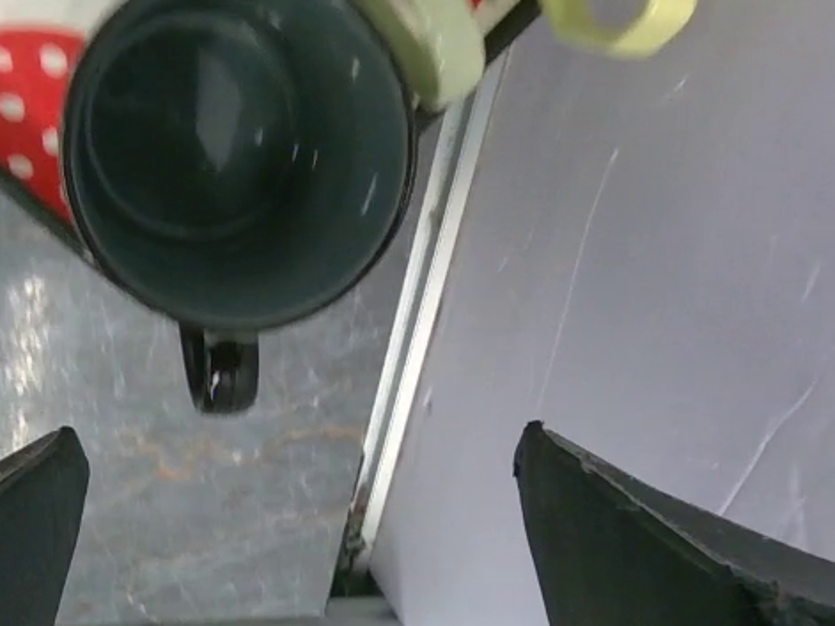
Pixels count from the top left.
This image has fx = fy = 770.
Prompt: I need to line up with the light green mug located at (x=394, y=4). How far sideways?
Response: right 0.023 meters

Prompt: Please find the distance between the dark grey-green mug located at (x=243, y=144) and the gripper's fingertips.
Response: 0.130 meters

Prompt: How much further along its pointing direction must the tool tip go to reach the level of the light green mug located at (x=394, y=4)?
Response: 0.108 meters

